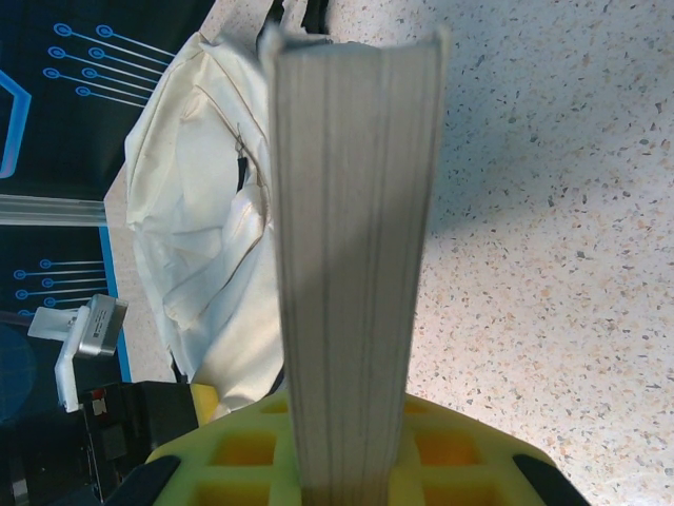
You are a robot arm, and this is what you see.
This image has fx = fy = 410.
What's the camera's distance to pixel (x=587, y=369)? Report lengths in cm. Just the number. 20.9
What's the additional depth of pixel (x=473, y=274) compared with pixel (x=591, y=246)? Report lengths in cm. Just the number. 4.6
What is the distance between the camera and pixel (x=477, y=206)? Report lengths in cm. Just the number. 25.0
